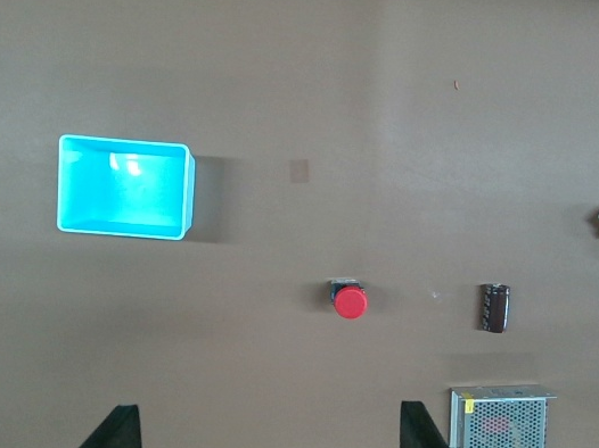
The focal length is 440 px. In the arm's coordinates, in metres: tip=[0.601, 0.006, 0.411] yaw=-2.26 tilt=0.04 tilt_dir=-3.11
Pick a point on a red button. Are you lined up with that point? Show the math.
Red button: at (351, 299)
Going straight down, the gripper lands at: (285, 258)
Gap right in the picture ≈ 0.076 m
Gap up in the picture ≈ -0.041 m
Picture right, in the arm's axes = (cos(yaw), sin(yaw)) = (cos(-2.26), sin(-2.26)) = (-0.636, -0.772)
Picture up, in the arm's axes = (-sin(yaw), cos(yaw)) = (0.772, -0.636)
Move = gap right · picture right + gap up · picture up = 0.076 · (-0.636, -0.772) + (-0.041) · (0.772, -0.636) = (-0.080, -0.033) m
New position = tip + move = (0.601, 0.006) + (-0.080, -0.033) = (0.521, -0.027) m
Distance to move = √((-0.080)² + (-0.033)²) = 0.087 m
Lined up (within 0.02 m)? 0.087 ≥ 0.02, so no
